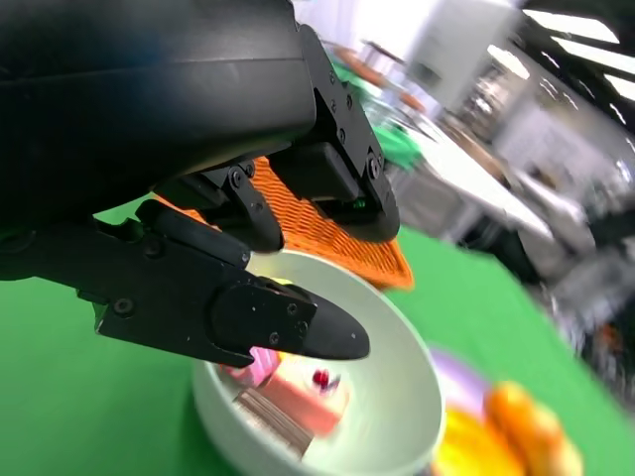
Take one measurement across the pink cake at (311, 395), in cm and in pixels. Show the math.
Physical size ≈ 6.3 cm
Edges: (276, 368), (340, 417)
Size in the image = √((340 - 276)² + (417 - 368)²) = 81 px
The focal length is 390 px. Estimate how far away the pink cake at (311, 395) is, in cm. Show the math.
Depth = focal length × physical size / size in the image = 390 × 6.3 / 81 = 30.3 cm
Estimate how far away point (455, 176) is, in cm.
126.5
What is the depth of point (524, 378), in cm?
57.8
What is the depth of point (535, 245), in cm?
195.2
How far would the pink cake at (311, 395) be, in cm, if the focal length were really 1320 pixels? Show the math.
Depth = focal length × physical size / size in the image = 1320 × 6.3 / 81 = 102.7 cm
